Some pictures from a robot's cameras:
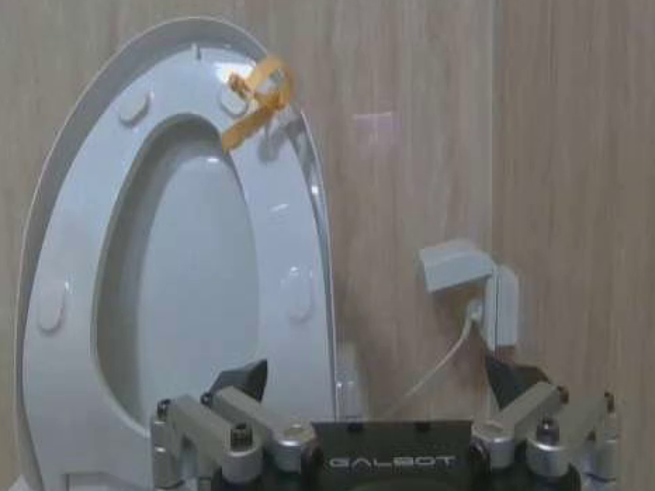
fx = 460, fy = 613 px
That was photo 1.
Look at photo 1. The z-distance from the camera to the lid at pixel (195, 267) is 619 mm.
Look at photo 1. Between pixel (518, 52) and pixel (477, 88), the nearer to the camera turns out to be pixel (518, 52).
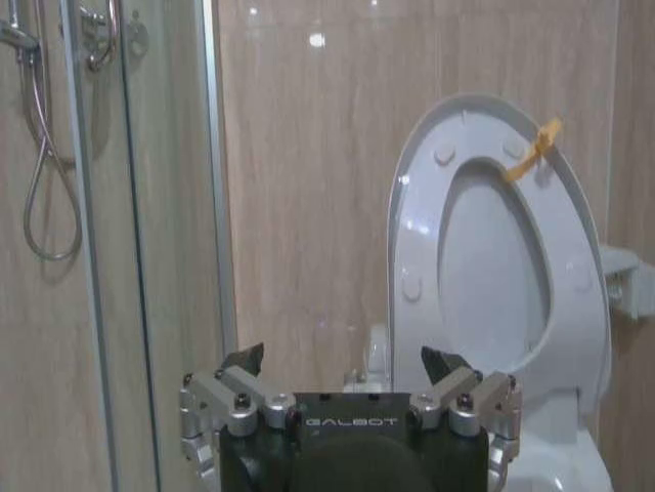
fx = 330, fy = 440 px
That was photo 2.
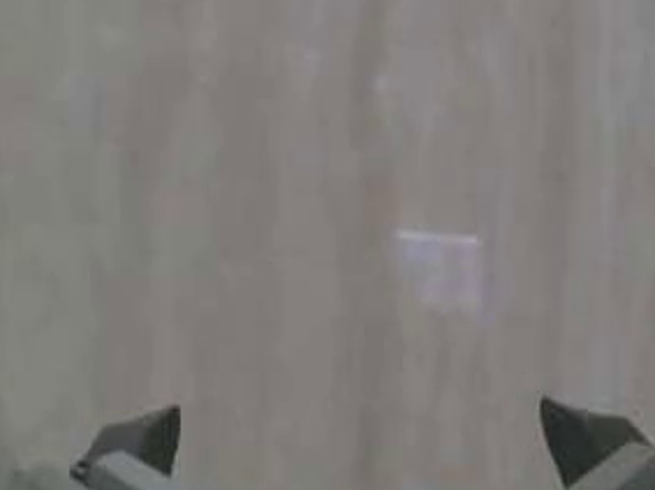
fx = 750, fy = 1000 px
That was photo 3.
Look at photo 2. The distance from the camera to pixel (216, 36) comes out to 884 mm.
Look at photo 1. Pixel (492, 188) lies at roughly 852 mm from the camera.
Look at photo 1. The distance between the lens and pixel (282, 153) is 569 mm.
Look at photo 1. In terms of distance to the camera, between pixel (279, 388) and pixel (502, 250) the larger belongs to pixel (502, 250).
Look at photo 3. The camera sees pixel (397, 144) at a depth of 456 mm.
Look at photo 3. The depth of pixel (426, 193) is 455 mm.
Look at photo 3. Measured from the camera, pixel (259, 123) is 459 mm away.
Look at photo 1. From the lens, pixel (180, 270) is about 621 mm away.
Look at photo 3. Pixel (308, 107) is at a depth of 458 mm.
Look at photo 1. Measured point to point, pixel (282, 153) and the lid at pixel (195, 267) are 166 mm apart.
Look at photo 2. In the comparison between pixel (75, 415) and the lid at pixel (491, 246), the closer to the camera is the lid at pixel (491, 246).
